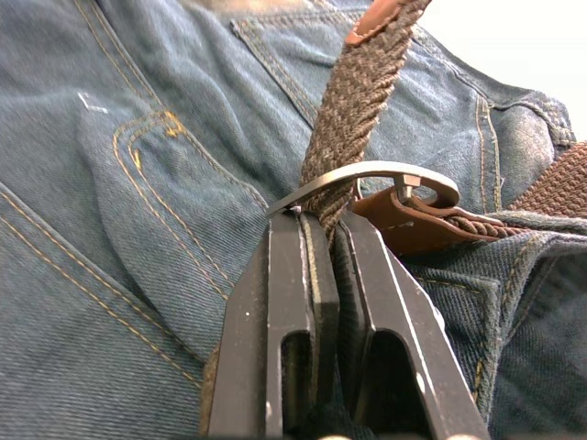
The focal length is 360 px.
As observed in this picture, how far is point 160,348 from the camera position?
0.12 meters

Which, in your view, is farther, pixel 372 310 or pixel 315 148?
pixel 315 148

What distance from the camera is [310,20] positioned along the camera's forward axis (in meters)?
0.28

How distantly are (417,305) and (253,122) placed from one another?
15.7 cm

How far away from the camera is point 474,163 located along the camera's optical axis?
18.6 centimetres

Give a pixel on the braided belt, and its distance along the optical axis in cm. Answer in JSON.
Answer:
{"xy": [361, 92], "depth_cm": 7.7}

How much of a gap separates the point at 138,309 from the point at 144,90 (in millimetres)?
140

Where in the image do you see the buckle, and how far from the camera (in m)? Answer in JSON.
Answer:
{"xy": [367, 171], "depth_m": 0.077}

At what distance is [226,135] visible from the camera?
0.19m

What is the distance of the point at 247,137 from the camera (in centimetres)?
18.9

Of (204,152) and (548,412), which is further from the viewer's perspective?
(204,152)

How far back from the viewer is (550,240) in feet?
0.30

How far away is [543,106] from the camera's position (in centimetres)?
21.2

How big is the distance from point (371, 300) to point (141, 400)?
9.2cm

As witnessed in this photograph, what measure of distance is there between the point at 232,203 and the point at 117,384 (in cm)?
7.8

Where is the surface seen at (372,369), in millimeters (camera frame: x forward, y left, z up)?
(60, -14, -25)

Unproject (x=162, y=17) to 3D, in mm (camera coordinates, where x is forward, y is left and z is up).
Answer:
(250, 89, 138)

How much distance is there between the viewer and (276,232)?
0.07m
